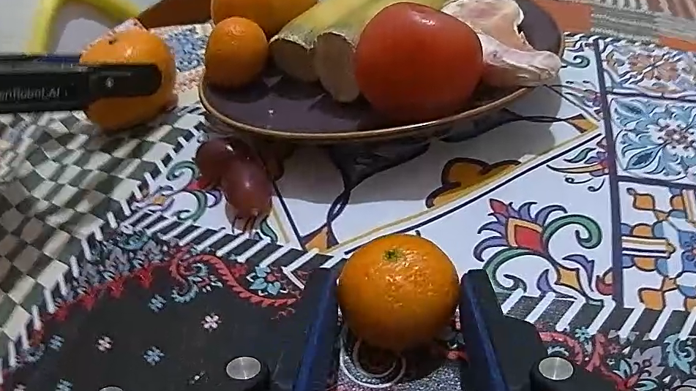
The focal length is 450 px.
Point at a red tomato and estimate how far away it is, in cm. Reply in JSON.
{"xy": [416, 60], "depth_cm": 15.7}
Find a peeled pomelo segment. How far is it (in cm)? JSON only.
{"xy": [514, 63], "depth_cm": 17.4}
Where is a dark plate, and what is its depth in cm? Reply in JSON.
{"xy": [279, 107], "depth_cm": 21.8}
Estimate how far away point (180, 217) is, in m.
0.180
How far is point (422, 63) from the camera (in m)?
0.157
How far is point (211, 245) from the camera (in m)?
0.164
